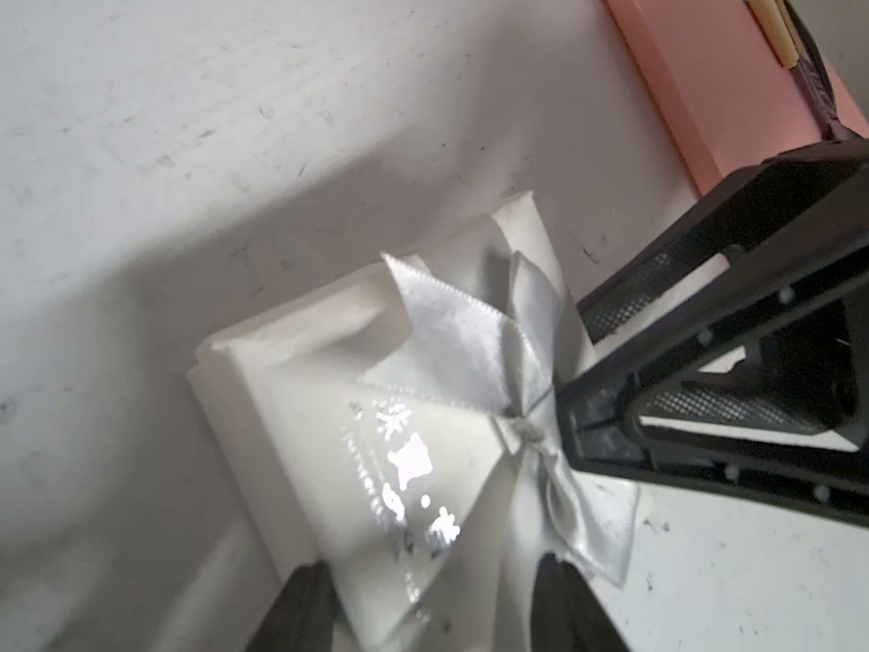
Prompt: Is the separation between the silver bow and the tool tip below 6 cm? (yes/no)
Response: Yes.

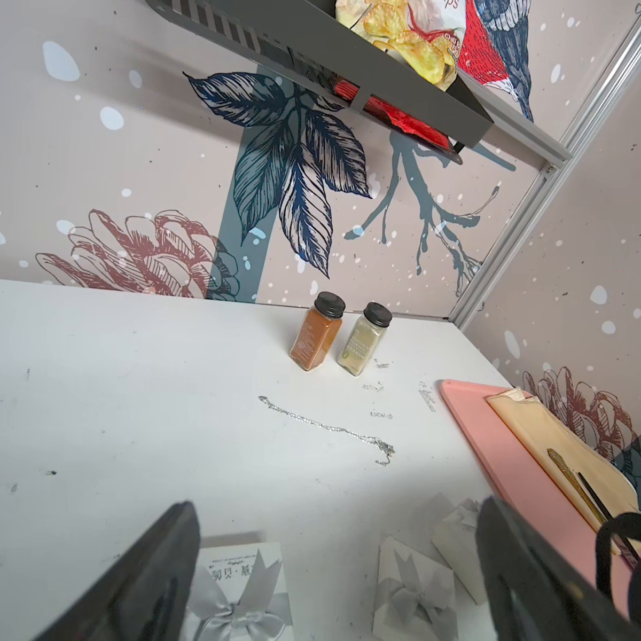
Prompt: Is the separation between the silver bow at 411,599 and the tool tip below 60 cm? (yes/no)
Response: Yes.

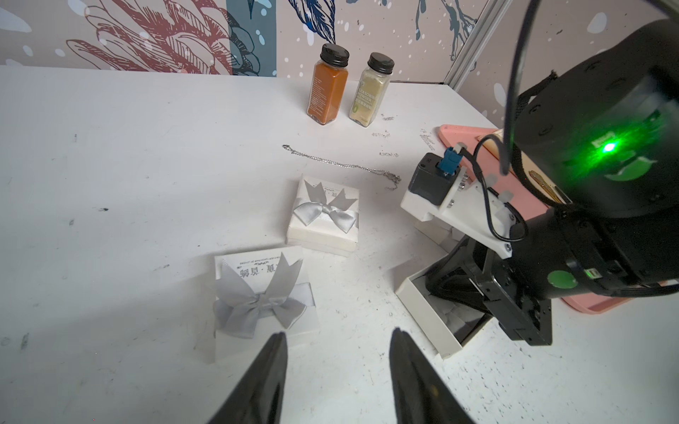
Prompt: Is the separation between the box at 319,234 and the tool tip below 20 cm? (yes/no)
Response: Yes.

